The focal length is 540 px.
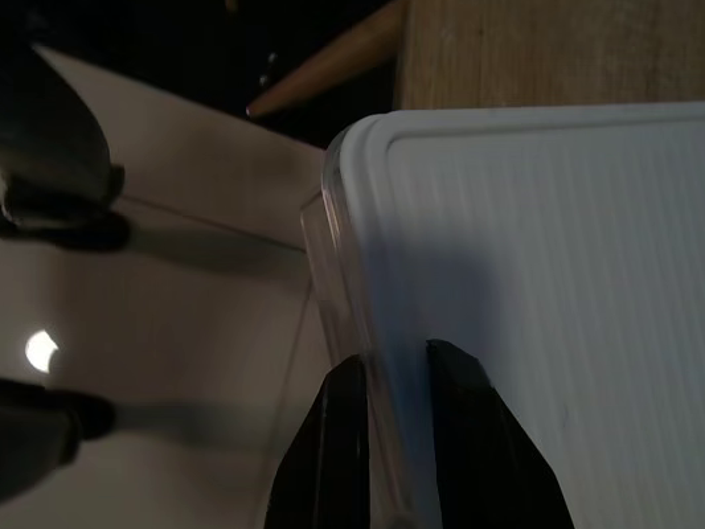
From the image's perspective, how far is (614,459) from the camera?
137mm

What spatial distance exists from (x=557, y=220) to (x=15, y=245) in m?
0.834

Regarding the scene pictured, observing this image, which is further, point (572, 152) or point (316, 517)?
point (572, 152)

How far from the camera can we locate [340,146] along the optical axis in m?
0.115

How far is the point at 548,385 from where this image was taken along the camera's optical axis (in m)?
0.130

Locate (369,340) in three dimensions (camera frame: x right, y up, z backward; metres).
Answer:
(0.004, -0.015, -0.108)

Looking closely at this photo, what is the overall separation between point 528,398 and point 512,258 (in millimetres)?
34

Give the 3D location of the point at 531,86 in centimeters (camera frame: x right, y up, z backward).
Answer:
(9.5, 9.4, -28.5)

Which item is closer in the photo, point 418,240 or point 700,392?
point 418,240

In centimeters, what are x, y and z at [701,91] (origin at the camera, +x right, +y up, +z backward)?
(21.9, 10.8, -33.7)

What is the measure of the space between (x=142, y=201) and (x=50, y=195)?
33.3cm

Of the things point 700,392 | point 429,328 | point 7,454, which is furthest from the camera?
point 7,454

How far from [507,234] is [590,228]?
0.039 metres

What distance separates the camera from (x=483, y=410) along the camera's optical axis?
3.24 inches

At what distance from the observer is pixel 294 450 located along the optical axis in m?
0.081

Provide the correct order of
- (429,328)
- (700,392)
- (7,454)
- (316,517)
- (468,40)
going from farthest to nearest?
1. (7,454)
2. (468,40)
3. (700,392)
4. (429,328)
5. (316,517)

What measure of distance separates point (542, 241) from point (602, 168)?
3.7 centimetres

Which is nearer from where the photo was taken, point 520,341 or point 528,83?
point 520,341

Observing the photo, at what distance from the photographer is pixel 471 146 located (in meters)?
0.133

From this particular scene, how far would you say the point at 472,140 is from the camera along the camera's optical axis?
0.438 ft

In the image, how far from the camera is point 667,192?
0.603 feet

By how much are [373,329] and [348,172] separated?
33mm

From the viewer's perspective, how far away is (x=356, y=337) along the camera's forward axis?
11.2cm
